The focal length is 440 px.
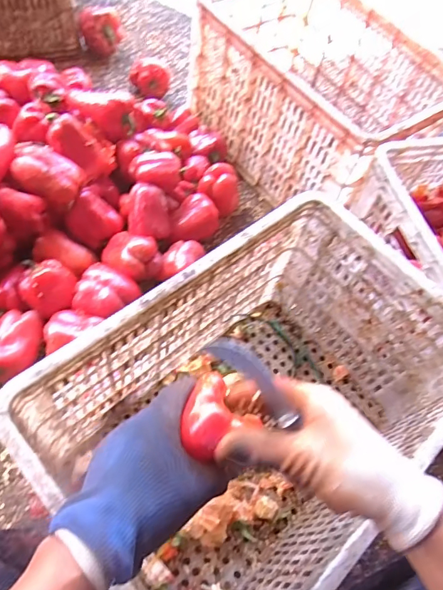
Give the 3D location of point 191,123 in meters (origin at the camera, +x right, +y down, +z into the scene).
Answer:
(-0.068, -0.387, 1.031)

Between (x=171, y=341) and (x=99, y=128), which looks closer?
(x=171, y=341)

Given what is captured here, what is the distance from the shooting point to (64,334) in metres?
0.678

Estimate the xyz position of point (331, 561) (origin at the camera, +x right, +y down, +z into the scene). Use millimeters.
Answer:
(105, 254, 404)

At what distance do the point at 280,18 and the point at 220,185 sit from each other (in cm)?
48.7

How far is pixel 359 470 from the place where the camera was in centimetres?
30.4

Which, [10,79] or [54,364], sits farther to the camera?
[10,79]

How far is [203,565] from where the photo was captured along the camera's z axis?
2.014 ft

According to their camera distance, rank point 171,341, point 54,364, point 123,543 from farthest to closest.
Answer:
1. point 171,341
2. point 54,364
3. point 123,543

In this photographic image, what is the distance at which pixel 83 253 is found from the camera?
2.601 ft

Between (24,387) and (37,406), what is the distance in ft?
0.208

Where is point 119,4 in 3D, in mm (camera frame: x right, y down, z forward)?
(-293, -831, 1332)

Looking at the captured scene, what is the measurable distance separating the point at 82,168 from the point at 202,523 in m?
0.640

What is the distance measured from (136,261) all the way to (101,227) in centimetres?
12.8

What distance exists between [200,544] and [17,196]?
61.6cm

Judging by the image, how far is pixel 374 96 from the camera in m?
1.000

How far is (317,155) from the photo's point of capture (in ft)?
2.716

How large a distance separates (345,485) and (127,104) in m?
0.807

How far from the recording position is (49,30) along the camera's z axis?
1106 millimetres

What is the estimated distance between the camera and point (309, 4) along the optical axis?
40.47 inches

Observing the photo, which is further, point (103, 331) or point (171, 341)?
point (171, 341)

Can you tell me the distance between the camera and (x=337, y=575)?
388mm

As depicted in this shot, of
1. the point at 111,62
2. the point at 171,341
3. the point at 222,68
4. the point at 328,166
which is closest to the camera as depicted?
the point at 171,341
